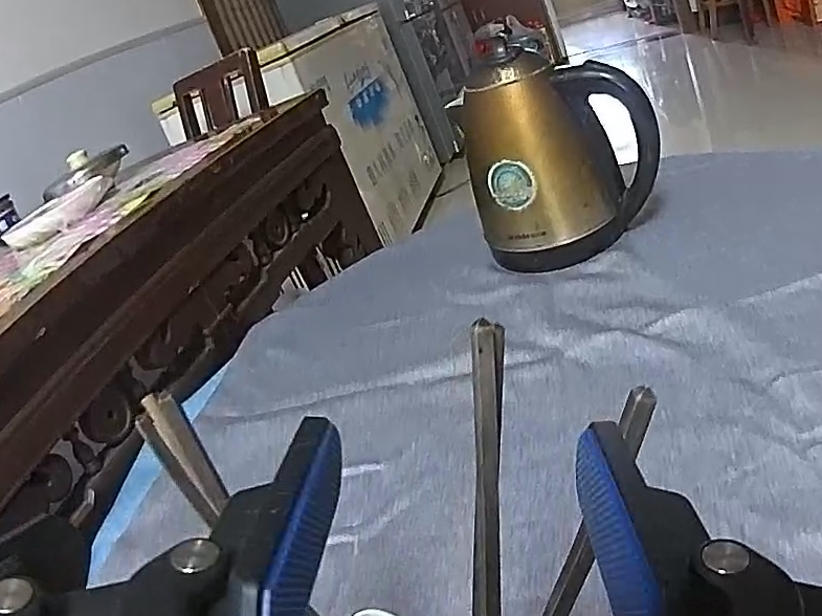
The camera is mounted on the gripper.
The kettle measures 0.198m across.
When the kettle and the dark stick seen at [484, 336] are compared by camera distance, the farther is the kettle.
